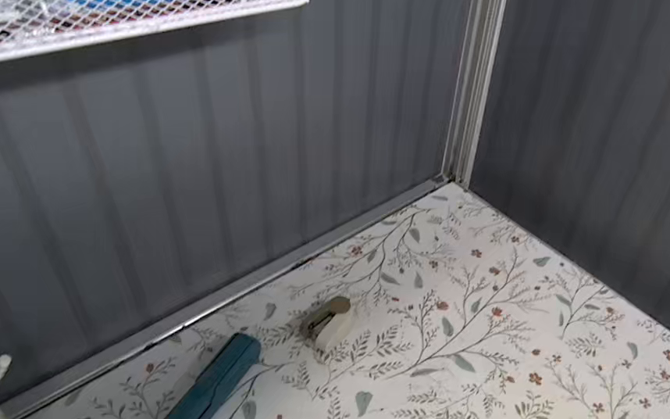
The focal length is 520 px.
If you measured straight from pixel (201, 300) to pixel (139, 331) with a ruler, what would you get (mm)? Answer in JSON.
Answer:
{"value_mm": 75}
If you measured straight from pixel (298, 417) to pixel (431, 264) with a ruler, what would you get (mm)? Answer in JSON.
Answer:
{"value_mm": 283}
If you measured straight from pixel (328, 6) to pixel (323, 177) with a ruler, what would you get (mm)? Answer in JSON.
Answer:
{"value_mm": 208}
